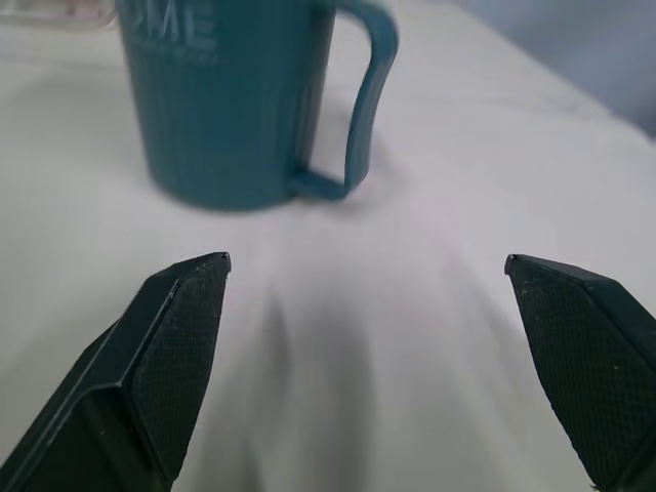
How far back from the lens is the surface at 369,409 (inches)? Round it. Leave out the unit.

5

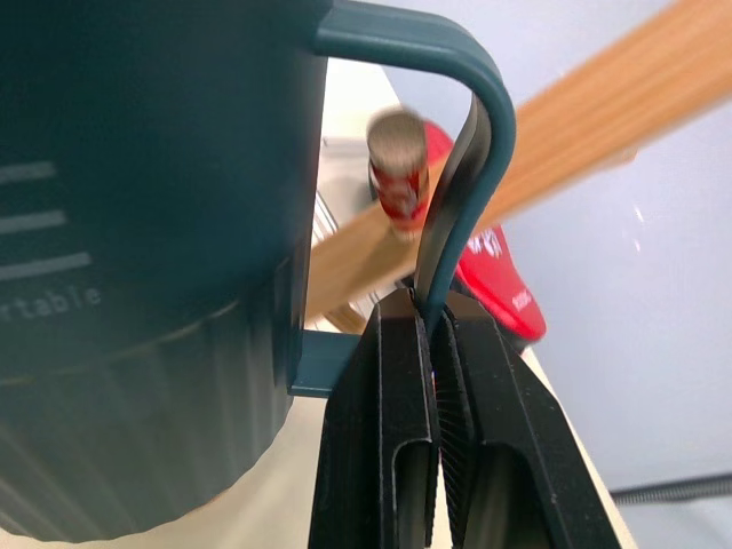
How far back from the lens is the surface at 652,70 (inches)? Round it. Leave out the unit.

4

